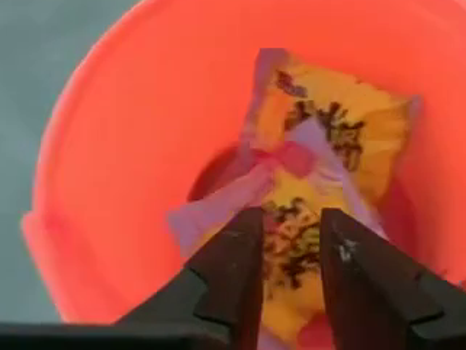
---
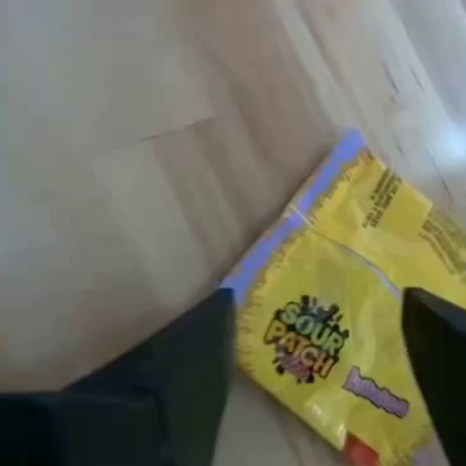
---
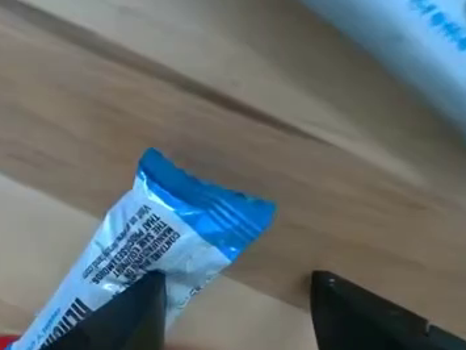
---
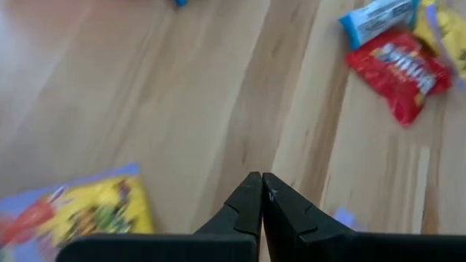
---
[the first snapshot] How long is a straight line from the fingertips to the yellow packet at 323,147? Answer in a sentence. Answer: The yellow packet at 323,147 is 9 centimetres away.
